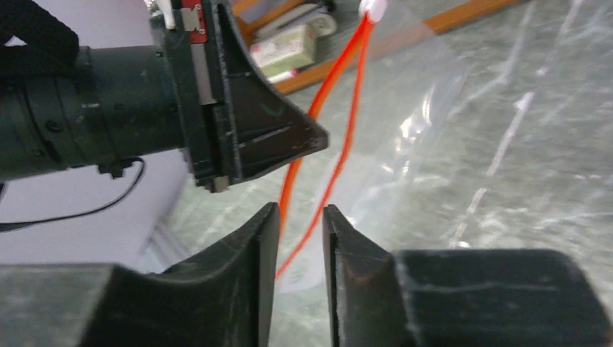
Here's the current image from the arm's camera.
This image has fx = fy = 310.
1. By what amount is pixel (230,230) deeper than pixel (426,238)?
18.7 cm
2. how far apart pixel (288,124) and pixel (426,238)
23.1 cm
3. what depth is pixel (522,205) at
30.9 cm
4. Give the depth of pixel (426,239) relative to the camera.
35.3 cm
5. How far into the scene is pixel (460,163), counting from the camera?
35.2 cm
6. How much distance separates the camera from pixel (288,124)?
20.8 cm
